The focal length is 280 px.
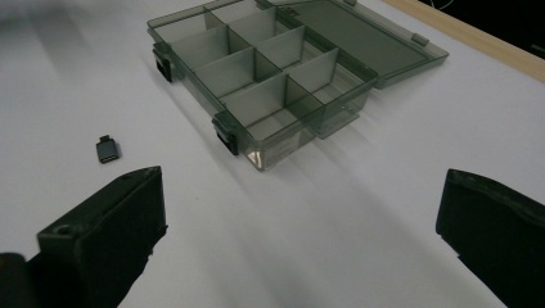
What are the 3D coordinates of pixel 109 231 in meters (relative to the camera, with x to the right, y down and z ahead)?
(-0.036, 0.018, 0.062)

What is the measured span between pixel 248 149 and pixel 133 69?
18.3 cm

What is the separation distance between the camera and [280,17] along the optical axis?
0.308 m

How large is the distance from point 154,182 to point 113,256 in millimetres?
23

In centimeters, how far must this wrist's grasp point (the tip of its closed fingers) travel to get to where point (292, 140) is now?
11.1

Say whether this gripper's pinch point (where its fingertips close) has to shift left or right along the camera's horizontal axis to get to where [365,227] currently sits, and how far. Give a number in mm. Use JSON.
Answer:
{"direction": "right", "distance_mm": 59}

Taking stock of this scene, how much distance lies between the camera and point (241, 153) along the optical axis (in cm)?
24.0

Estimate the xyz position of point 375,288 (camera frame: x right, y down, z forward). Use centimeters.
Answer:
(6.7, 8.7, 17.9)

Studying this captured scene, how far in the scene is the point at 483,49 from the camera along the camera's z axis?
0.368 m

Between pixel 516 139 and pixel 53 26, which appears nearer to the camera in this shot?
pixel 516 139

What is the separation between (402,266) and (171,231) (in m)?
0.161

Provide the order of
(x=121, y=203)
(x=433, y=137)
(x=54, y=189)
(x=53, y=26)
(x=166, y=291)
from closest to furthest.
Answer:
(x=121, y=203), (x=166, y=291), (x=54, y=189), (x=433, y=137), (x=53, y=26)

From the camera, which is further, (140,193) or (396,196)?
(396,196)

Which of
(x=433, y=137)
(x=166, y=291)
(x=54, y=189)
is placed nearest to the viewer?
(x=166, y=291)

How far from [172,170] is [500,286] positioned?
0.695 feet

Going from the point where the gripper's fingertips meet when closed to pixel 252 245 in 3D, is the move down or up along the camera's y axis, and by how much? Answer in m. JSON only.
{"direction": "down", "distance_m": 0.057}

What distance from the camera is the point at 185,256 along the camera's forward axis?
0.618 feet

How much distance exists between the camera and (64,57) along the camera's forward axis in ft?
1.028

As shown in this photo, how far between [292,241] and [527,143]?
0.239 m

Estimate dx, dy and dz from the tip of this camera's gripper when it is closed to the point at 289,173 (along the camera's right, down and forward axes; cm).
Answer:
(0.6, 1.0, 11.7)

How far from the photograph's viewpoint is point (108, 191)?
0.071 meters

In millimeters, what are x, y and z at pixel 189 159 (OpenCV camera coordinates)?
(-69, 5, 235)

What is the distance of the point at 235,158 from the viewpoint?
0.778 ft

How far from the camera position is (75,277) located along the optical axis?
0.055 meters

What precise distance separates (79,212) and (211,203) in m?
0.152

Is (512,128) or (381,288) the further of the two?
(512,128)

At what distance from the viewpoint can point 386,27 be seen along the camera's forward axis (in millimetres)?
361
